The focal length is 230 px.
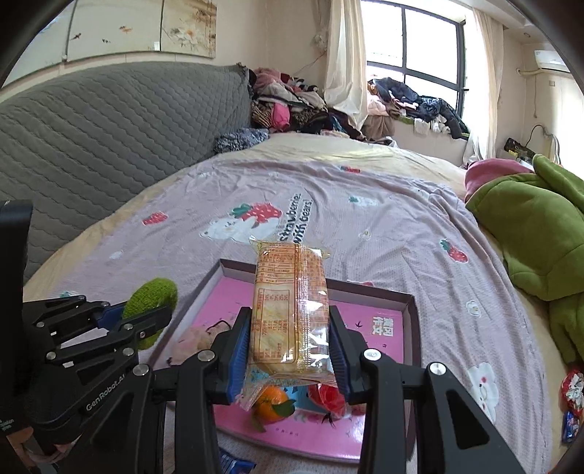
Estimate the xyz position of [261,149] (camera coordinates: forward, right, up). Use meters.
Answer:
(1.019, -0.139, 0.523)

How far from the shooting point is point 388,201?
54.1 centimetres

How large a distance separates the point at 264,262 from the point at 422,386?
99 mm

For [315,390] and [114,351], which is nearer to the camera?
[114,351]

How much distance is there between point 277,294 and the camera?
0.11 m

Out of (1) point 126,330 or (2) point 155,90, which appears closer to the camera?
(1) point 126,330

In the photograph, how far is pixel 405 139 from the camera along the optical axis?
6.690 ft

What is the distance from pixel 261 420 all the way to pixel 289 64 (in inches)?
107.55

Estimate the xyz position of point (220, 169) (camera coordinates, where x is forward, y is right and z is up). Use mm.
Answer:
(734, -247, 307)

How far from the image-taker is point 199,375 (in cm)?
6.5

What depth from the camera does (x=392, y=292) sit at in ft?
0.94

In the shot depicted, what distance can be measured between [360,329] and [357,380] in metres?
0.22

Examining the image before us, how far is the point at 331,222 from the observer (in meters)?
0.47

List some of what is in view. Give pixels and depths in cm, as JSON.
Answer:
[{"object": "cracker packet", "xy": [288, 306], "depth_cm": 10.6}, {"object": "small round tangerine", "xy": [270, 403], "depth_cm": 17.6}, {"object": "shiny red wrapped sweet", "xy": [326, 399], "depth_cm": 16.9}]

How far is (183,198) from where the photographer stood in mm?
560

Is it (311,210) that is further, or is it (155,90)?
(155,90)

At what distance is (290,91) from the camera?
147.1 centimetres

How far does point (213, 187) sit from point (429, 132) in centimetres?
250.2
